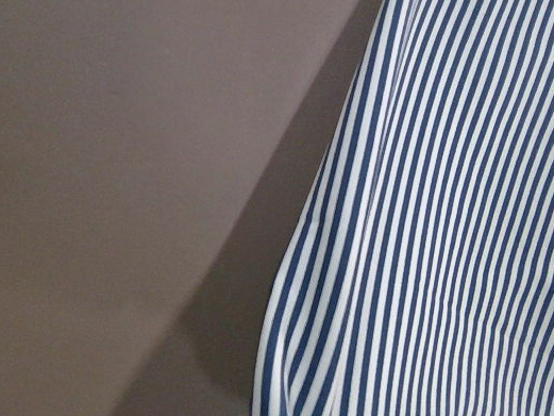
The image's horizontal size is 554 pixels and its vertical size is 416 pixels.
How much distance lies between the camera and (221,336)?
0.750 ft

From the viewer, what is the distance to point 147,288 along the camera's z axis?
0.23m

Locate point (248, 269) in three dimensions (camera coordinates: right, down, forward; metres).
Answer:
(-0.014, 0.029, 0.233)

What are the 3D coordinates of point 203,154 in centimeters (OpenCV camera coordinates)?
(-3.5, -2.5, 23.6)

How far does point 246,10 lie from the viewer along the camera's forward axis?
24.7 cm

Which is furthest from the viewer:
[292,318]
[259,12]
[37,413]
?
[259,12]

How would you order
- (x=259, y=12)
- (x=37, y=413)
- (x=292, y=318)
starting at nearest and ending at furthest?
(x=292, y=318), (x=37, y=413), (x=259, y=12)

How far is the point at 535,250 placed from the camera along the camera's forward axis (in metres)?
0.26

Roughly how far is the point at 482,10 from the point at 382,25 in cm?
6.1

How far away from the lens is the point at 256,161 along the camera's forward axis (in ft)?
0.78

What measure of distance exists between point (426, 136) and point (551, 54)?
83mm

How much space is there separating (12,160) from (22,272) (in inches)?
2.05

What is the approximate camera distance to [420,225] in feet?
0.78

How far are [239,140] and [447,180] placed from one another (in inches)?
4.03

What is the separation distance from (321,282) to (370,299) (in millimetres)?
41

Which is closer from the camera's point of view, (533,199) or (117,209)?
(117,209)

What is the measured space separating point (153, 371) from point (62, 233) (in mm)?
76

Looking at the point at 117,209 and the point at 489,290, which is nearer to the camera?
the point at 117,209

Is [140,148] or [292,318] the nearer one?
[292,318]

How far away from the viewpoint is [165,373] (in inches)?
8.80

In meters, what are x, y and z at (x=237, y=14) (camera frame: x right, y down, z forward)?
(-0.019, -0.095, 0.246)

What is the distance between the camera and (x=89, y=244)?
8.85 inches

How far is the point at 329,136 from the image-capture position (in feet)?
0.80
